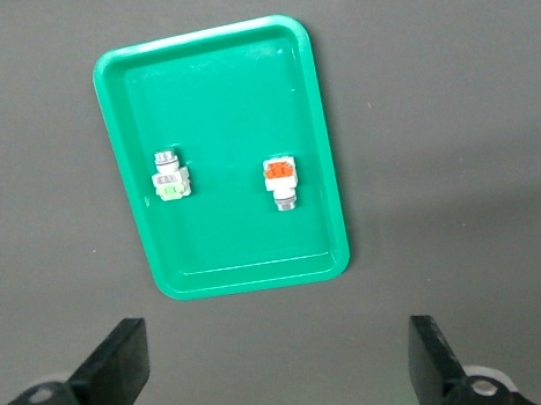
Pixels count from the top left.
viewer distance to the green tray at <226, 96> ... 0.55 meters
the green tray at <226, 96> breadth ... 0.26 meters
